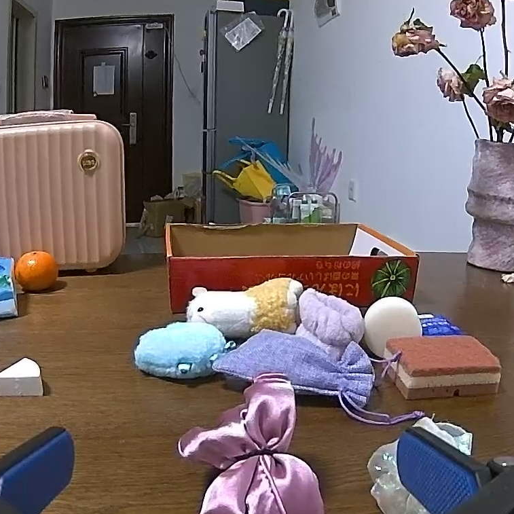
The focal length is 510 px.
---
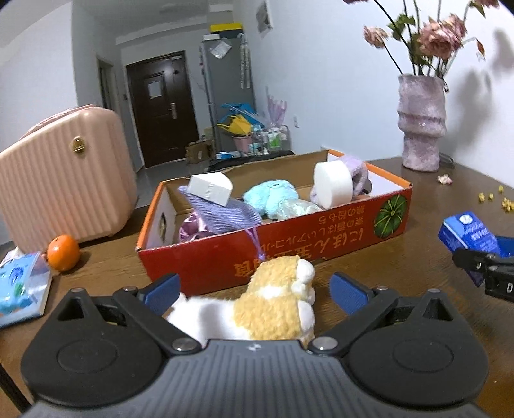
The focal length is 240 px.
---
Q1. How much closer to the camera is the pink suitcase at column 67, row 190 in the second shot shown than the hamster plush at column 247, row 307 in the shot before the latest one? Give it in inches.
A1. 8.2 inches

